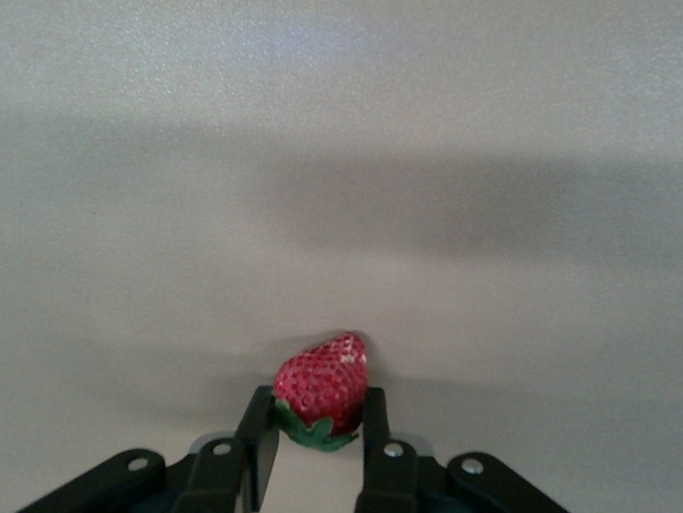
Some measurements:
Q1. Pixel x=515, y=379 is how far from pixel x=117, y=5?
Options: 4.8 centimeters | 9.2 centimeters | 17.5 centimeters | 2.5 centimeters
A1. 17.5 centimeters

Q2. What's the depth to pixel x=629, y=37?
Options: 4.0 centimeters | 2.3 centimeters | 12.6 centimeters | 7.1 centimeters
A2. 12.6 centimeters

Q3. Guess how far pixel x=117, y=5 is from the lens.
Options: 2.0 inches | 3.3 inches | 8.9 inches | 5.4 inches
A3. 5.4 inches

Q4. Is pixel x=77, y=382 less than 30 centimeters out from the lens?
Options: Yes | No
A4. Yes

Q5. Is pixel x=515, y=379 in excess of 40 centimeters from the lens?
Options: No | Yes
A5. No

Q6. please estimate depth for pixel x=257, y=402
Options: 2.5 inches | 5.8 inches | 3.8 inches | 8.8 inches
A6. 5.8 inches

